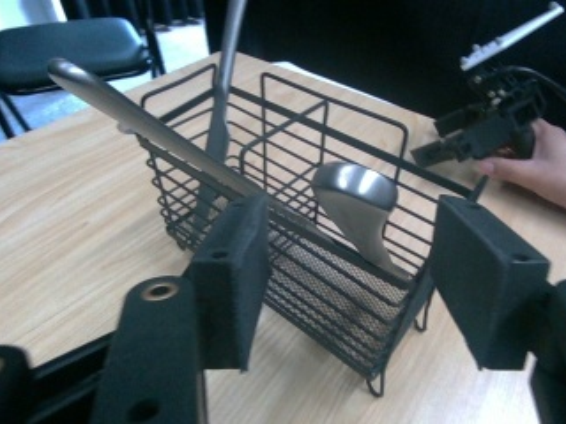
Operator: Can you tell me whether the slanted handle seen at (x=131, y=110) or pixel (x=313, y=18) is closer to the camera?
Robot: The slanted handle seen at (x=131, y=110)
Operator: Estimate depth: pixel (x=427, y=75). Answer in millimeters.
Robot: Approx. 1242 mm
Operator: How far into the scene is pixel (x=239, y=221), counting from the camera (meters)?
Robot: Approx. 0.089 m
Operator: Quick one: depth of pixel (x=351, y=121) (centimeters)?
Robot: Approx. 50.8 cm
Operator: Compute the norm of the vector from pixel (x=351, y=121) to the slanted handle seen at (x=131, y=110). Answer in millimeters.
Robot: Approx. 413 mm
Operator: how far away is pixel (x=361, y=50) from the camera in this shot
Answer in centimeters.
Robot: Approx. 136.2 cm
